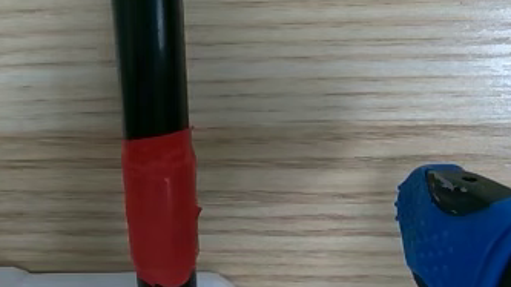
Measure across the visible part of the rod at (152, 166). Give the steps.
Real size ≈ 1.2 cm
Opposite edges: (123, 169), (193, 163)
Apparent size = √((193 - 123)² + (169 - 163)²) = 70 px
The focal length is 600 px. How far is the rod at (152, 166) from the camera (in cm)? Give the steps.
Distance = focal length · real size / apparent size = 600 · 1.2 / 70 = 10.3 cm
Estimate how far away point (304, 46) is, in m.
0.129
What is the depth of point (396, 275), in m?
0.157
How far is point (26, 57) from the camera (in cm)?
12.9
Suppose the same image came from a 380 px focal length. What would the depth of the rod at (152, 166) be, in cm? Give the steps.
Distance = focal length · real size / apparent size = 380 · 1.2 / 70 = 6.5 cm
